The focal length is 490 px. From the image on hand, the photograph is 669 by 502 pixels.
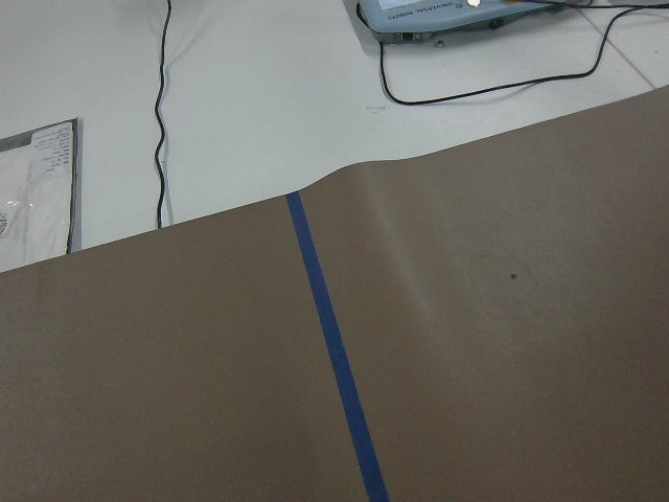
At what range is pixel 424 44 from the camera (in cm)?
60.0

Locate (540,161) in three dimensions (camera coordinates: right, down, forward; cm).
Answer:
(15.0, -6.7, 35.4)

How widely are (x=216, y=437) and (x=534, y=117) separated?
449 mm

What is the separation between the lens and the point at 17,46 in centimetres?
69.5

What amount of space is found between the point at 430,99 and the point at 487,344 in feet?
1.145

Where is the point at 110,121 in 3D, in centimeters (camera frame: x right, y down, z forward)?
(-27.3, -16.0, 59.0)

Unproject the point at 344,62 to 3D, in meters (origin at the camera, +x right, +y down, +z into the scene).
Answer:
(0.012, -0.237, 0.600)

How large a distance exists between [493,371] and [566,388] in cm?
3.9

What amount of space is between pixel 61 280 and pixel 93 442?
0.404 ft

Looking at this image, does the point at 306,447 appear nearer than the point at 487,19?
Yes

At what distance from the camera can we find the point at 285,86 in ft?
1.934

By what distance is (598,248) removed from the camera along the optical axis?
312mm

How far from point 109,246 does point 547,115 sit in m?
0.450

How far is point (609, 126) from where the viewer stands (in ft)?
1.194

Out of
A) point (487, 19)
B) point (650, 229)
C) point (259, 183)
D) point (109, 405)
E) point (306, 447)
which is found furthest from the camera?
point (487, 19)

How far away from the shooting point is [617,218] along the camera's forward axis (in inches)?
12.69

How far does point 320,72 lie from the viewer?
23.46 inches

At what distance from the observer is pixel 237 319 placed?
1.031ft

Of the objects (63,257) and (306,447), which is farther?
(63,257)

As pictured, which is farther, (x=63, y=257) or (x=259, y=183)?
(x=259, y=183)

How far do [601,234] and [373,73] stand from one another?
0.359 m

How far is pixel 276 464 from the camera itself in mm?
265

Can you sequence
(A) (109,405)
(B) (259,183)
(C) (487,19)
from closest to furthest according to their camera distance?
(A) (109,405), (B) (259,183), (C) (487,19)
